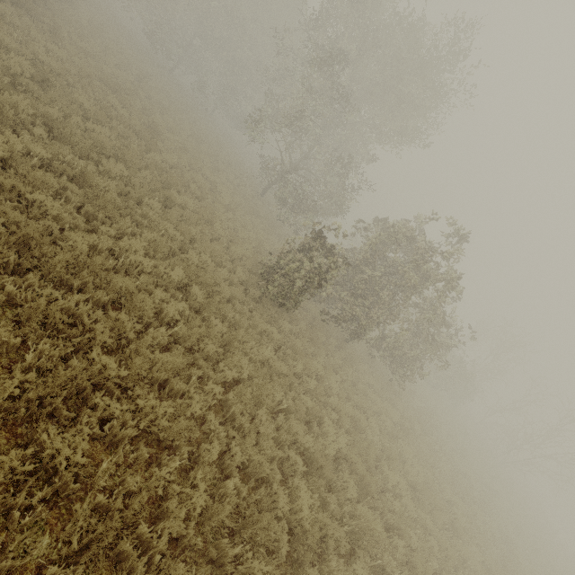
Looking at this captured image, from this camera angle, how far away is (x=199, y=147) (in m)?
18.7

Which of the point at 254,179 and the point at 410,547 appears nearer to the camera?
the point at 410,547

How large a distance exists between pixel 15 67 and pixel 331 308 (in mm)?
16283

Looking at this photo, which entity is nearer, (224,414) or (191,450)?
(191,450)

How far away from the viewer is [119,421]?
4316mm

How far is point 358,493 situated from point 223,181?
60.1 ft

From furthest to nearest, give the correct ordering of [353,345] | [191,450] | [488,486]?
[488,486] > [353,345] > [191,450]

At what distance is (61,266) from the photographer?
496cm

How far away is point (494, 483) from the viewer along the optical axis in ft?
65.2

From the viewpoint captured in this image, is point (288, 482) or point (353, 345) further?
point (353, 345)

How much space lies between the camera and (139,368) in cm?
506

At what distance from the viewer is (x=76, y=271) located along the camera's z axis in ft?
18.1

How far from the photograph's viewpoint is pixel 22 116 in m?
7.13

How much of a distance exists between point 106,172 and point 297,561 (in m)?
10.6

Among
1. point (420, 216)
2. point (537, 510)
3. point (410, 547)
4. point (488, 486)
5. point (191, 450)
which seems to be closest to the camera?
point (191, 450)

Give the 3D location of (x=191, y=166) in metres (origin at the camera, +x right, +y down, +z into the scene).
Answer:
(-5.32, -6.72, 15.99)

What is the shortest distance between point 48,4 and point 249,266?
1748cm

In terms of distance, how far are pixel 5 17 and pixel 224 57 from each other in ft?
79.7

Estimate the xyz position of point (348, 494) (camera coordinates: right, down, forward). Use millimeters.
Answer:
(1483, 5065, 7031)

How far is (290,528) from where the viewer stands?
5691 millimetres
